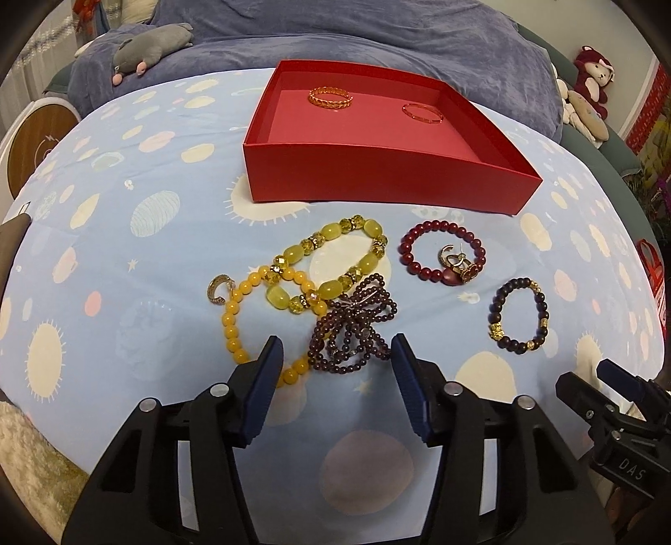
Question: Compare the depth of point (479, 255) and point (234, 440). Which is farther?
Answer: point (479, 255)

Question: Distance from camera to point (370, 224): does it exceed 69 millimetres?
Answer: yep

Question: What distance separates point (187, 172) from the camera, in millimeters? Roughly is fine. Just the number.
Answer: 188

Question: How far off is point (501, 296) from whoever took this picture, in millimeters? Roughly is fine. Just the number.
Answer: 155

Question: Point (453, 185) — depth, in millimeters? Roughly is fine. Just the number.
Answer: 172

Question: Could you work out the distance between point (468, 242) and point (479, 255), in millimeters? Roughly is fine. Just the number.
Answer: 14

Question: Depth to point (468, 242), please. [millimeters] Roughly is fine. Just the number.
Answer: 181

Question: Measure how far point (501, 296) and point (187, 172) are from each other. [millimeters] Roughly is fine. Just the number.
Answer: 270

